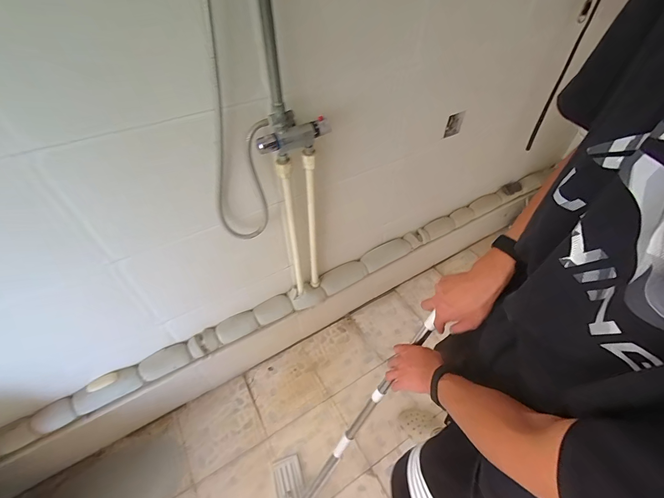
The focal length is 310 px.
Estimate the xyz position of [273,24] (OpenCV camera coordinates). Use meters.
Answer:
(-0.110, -0.422, 0.580)

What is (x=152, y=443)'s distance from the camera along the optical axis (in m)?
1.232

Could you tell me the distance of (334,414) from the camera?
129.7cm

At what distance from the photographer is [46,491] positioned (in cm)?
112.9

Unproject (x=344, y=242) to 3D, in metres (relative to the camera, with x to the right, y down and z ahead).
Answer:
(0.053, -0.025, 1.249)

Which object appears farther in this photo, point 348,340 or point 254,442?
point 348,340

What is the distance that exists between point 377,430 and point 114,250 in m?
1.148

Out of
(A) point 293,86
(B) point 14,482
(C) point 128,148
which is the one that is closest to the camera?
(C) point 128,148

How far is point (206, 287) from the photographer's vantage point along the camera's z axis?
1001 millimetres

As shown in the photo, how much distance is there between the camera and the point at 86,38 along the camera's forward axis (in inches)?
20.97

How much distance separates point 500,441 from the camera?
303 millimetres

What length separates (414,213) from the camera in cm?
140.9

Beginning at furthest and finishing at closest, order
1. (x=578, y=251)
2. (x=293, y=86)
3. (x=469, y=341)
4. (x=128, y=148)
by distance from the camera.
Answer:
(x=293, y=86)
(x=128, y=148)
(x=469, y=341)
(x=578, y=251)

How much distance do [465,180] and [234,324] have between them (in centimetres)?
117.3

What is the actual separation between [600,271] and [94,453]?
169.3cm

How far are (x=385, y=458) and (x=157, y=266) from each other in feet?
3.563

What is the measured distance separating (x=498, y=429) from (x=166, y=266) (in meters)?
0.855

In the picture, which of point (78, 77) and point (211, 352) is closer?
point (78, 77)

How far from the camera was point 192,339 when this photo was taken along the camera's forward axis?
42.97 inches

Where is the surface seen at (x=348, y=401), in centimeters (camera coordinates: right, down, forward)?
(7.0, 65.9, 133.0)

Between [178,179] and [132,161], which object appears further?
[178,179]

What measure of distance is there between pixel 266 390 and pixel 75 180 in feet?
3.634

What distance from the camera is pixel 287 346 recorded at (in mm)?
1530
